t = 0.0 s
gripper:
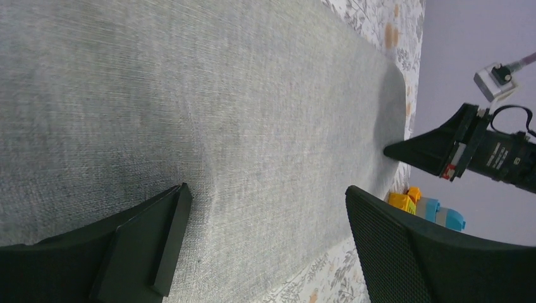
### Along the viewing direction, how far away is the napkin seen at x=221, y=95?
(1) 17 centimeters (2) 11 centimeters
1

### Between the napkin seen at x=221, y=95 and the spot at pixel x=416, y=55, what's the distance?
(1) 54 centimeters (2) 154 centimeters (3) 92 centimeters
1

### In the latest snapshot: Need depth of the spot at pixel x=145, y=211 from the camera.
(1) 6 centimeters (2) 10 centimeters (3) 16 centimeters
2

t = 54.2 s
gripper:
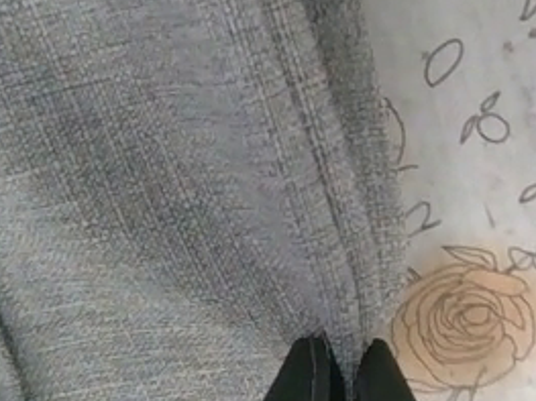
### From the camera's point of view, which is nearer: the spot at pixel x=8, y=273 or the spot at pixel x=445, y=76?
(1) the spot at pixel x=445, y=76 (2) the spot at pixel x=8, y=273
1

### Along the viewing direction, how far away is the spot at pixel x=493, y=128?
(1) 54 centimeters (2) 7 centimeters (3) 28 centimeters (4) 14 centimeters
4

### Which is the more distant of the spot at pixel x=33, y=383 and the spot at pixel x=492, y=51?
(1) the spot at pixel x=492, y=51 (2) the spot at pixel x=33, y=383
2

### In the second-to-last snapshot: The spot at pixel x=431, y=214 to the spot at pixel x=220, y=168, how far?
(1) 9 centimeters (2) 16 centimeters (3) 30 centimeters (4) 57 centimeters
4

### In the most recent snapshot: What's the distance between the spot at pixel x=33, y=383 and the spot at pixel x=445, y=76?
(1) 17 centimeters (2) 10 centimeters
2

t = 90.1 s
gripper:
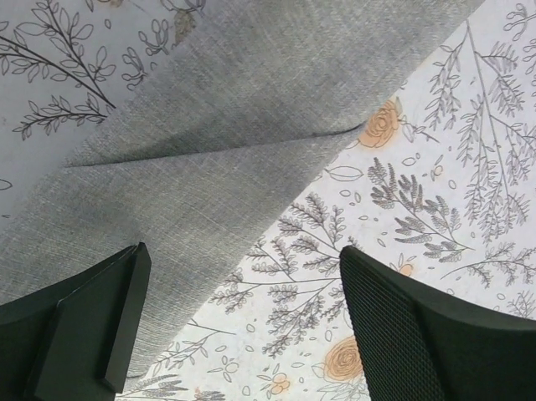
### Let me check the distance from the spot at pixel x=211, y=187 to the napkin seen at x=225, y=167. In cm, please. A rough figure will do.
1 centimeter.

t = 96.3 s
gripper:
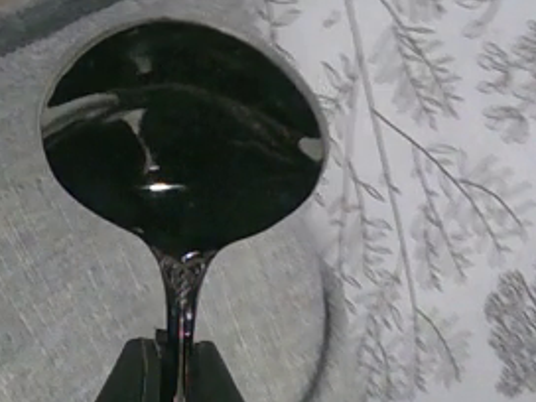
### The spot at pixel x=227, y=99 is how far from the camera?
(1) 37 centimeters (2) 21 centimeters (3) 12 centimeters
3

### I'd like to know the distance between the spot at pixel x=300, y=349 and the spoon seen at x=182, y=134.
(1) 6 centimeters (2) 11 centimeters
2

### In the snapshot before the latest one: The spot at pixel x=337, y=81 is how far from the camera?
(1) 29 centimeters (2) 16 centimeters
2

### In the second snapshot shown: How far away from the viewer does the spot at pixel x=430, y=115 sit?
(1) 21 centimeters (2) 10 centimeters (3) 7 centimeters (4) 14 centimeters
4

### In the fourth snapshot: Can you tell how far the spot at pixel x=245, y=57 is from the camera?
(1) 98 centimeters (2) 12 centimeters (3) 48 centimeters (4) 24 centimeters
2

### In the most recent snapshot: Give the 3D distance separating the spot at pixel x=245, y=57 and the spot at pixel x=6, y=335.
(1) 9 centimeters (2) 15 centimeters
1

